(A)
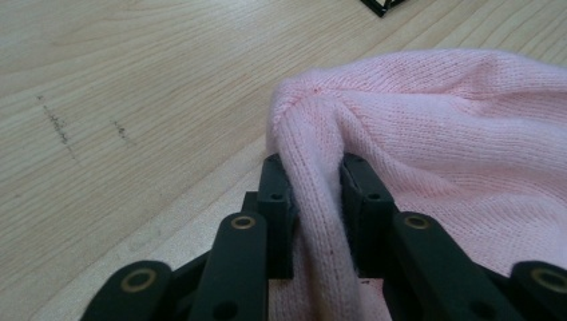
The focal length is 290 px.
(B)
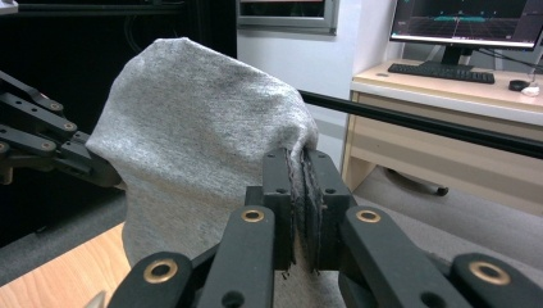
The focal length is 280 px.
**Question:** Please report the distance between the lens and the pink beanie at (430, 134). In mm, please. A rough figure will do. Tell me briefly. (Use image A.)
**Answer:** Around 108 millimetres.

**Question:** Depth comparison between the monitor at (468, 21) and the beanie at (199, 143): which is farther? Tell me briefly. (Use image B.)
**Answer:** Farther: the monitor

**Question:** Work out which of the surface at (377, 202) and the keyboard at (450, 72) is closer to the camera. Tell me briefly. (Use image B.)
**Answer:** The keyboard at (450, 72).

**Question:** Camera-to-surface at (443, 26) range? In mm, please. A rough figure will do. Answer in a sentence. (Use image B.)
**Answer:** The depth is 1320 millimetres.

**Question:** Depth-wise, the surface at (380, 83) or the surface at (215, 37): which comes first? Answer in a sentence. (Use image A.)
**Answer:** That would be the surface at (380, 83).

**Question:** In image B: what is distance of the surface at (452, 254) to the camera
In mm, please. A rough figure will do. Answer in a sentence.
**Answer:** It's roughly 1273 millimetres from the lens.

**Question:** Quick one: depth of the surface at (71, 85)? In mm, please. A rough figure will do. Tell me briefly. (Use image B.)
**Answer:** About 1173 millimetres from the camera.

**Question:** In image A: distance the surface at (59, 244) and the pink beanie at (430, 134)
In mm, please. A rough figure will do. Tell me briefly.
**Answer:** About 147 millimetres, straight-line.

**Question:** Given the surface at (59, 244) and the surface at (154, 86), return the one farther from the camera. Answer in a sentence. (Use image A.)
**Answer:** The surface at (154, 86) is further away.

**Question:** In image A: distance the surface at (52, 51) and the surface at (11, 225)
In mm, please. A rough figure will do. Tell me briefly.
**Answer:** Straight line: 86 millimetres.

